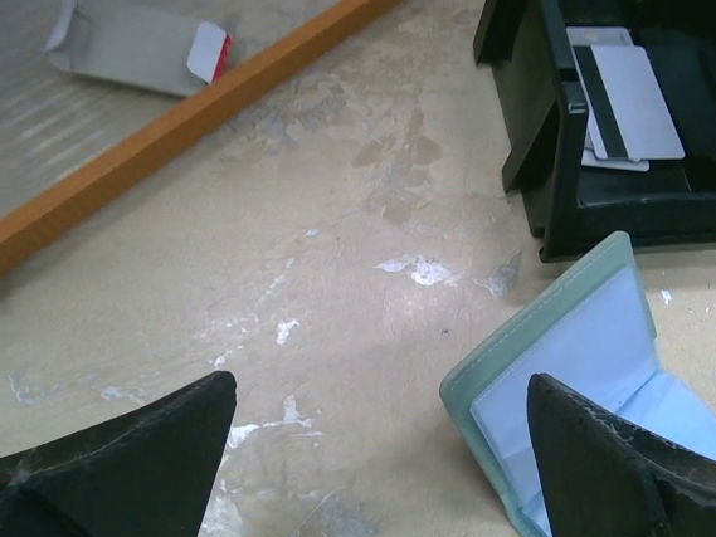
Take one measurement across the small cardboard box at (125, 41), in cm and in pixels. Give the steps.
Physical size ≈ 8.3 cm
Edges: (54, 26), (222, 63)
Size in pixels = √((222 - 54)² + (63 - 26)²) = 172 px
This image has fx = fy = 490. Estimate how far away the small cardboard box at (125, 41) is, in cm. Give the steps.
Distance = focal length × physical size / size in pixels = 490 × 8.3 / 172 = 23.6 cm
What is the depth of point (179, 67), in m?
0.250
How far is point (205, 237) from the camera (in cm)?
23.6
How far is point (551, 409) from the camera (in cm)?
12.5
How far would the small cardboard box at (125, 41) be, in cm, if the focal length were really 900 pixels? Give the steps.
Distance = focal length × physical size / size in pixels = 900 × 8.3 / 172 = 43.4 cm
